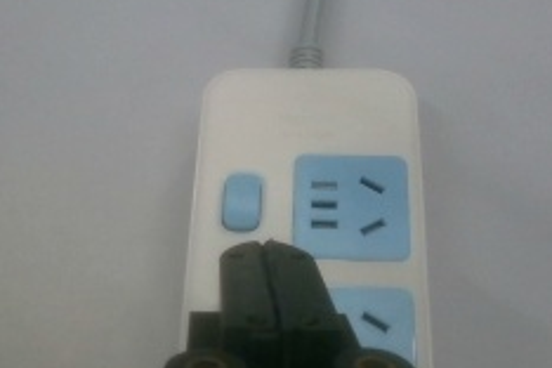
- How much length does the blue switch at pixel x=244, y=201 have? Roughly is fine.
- 2cm
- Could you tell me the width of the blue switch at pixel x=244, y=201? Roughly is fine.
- 1cm
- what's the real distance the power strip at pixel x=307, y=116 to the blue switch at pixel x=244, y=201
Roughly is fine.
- 4cm
